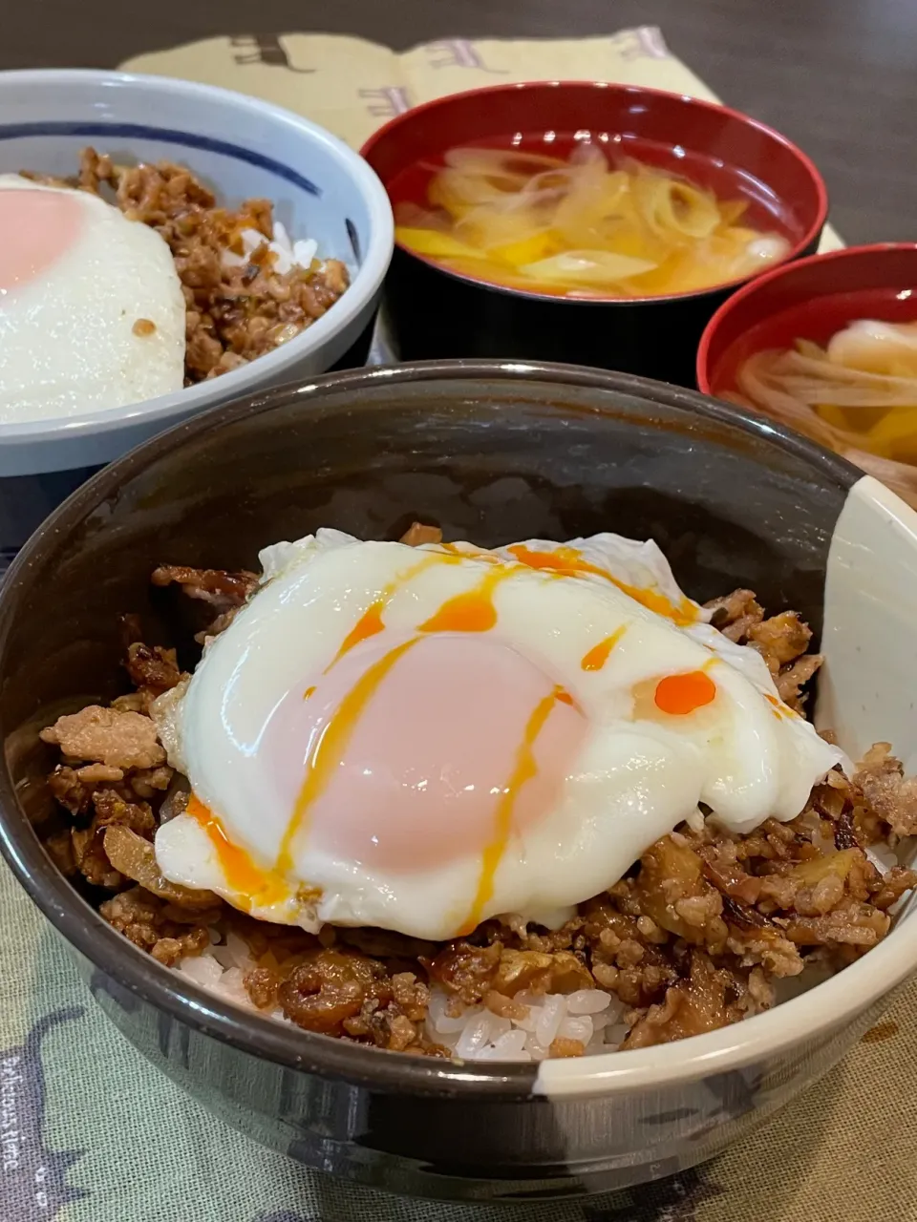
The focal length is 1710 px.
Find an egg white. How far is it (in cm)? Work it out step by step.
Location: (545, 634)
Opposite edges: (164, 737), (839, 751)
Apparent size = sqrt((839 - 164)**2 + (751 - 737)**2) = 675 px
Real size ~ 10.6 cm
Depth = focal length * real size / apparent size = 1710 * 10.6 / 675 = 26.9 cm
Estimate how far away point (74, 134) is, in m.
0.391
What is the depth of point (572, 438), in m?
0.305
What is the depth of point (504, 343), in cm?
35.5
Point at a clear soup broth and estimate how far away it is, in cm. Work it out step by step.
Location: (590, 217)
Opposite edges: (393, 201), (799, 235)
Apparent size = sqrt((799 - 393)**2 + (235 - 201)**2) = 407 px
Real size ~ 9.9 cm
Depth = focal length * real size / apparent size = 1710 * 9.9 / 407 = 41.6 cm
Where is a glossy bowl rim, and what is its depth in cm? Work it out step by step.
Location: (620, 91)
Opposite edges: (359, 153), (825, 204)
Apparent size = sqrt((825 - 359)**2 + (204 - 153)**2) = 469 px
Real size ~ 11.0 cm
Depth = focal length * real size / apparent size = 1710 * 11.0 / 469 = 40.1 cm
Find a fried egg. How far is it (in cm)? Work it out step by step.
Location: (466, 731)
Opposite edges: (173, 760), (799, 716)
Apparent size = sqrt((799 - 173)**2 + (760 - 716)**2) = 628 px
Real size ~ 9.7 cm
Depth = focal length * real size / apparent size = 1710 * 9.7 / 628 = 26.4 cm
